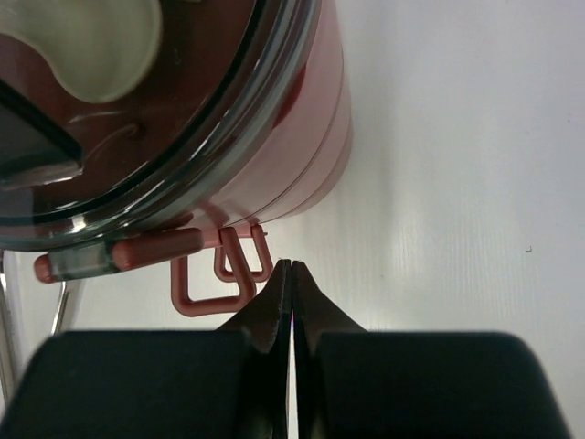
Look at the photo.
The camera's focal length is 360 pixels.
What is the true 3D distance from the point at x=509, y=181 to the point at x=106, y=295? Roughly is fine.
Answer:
393 millimetres
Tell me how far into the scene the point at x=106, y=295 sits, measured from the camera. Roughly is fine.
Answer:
366 millimetres
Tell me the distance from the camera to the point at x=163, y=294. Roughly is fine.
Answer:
353 millimetres
